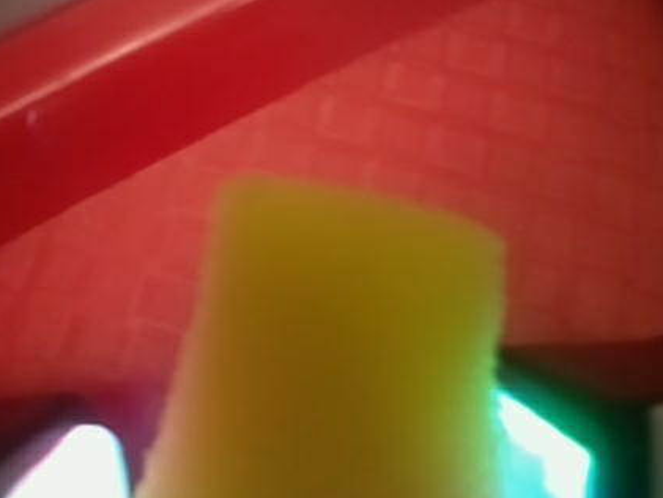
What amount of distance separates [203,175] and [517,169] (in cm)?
4.5

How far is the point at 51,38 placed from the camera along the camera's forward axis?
0.188ft

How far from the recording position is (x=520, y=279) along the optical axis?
7.3 cm

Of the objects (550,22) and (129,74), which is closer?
(129,74)

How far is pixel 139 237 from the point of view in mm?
69

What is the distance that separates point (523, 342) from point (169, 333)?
4.5cm

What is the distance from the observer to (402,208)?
7.1cm

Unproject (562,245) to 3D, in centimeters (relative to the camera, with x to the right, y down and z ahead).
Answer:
(3.3, -0.1, 7.5)

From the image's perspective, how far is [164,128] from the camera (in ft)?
0.22

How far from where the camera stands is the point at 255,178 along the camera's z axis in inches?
2.81

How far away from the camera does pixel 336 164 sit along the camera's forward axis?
0.240 feet

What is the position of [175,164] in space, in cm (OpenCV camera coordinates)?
(-2.2, -1.2, 7.1)

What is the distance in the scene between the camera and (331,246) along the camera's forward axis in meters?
0.07

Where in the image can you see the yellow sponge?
[344,379]

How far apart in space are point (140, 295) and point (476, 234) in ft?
0.15
